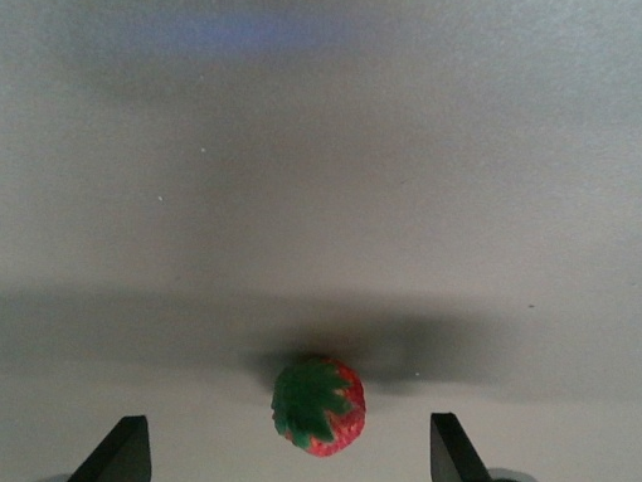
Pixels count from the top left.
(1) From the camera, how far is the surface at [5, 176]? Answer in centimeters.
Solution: 14.6 centimeters
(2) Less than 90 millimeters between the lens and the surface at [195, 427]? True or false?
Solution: false
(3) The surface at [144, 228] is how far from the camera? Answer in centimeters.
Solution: 15.1 centimeters
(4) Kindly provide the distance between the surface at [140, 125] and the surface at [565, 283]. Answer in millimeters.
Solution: 134 millimeters
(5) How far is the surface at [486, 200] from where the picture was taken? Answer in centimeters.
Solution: 13.7 centimeters
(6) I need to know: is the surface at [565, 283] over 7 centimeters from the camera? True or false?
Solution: true
